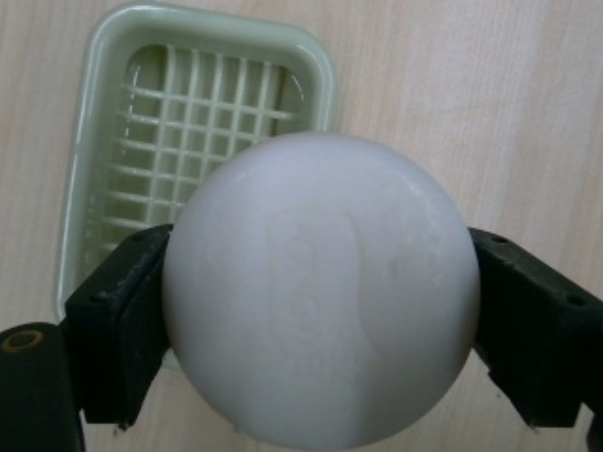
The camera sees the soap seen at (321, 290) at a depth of 73 millimeters.
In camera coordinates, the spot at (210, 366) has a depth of 76 millimeters.
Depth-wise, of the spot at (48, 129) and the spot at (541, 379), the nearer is the spot at (541, 379).
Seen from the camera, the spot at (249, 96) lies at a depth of 152 millimeters.
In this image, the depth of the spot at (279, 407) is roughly 75 millimeters.
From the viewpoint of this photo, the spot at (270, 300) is 73 millimeters away.
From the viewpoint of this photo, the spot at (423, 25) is 170 millimeters away.
